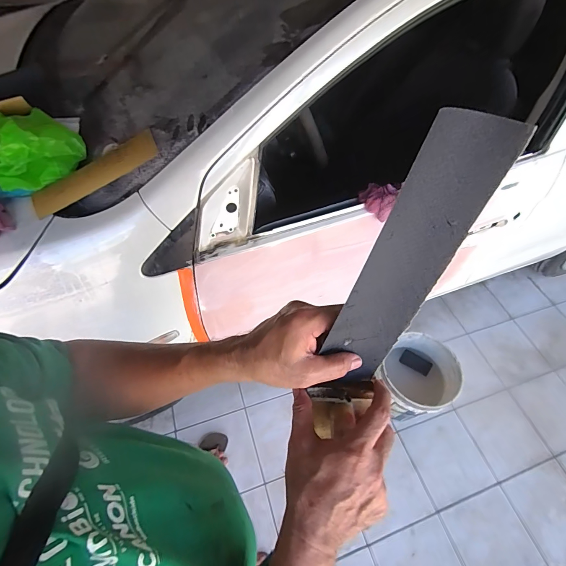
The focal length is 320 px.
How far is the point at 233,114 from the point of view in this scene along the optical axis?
0.59 meters

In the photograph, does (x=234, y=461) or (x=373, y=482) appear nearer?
(x=373, y=482)

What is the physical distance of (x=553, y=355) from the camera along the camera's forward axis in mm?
1685

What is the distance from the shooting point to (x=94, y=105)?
0.80 meters

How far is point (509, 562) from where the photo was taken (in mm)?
1163

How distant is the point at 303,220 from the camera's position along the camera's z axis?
78.1cm

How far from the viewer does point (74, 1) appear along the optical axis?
1.30 meters

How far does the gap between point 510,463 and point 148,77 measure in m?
1.88

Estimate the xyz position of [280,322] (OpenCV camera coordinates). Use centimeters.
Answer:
(-0.2, 3.9, 31.9)

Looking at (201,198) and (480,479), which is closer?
(201,198)

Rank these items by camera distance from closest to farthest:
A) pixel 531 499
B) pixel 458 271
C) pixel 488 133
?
pixel 488 133
pixel 458 271
pixel 531 499

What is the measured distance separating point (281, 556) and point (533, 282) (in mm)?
2282

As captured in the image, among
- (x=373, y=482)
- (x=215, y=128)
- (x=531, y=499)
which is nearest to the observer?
(x=373, y=482)

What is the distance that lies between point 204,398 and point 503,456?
131.4 cm

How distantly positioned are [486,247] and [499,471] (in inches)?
37.37

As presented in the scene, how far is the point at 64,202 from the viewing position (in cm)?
66.1

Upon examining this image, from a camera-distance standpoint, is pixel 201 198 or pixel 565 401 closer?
pixel 201 198

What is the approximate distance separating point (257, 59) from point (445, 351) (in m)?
1.23

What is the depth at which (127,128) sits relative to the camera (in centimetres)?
72.1

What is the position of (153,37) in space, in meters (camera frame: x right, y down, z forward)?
(-0.314, -0.596, 0.780)

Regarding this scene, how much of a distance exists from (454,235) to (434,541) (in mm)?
1443

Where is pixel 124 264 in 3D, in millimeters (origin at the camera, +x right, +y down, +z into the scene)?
(-343, -40, 696)

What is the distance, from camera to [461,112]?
18.5cm
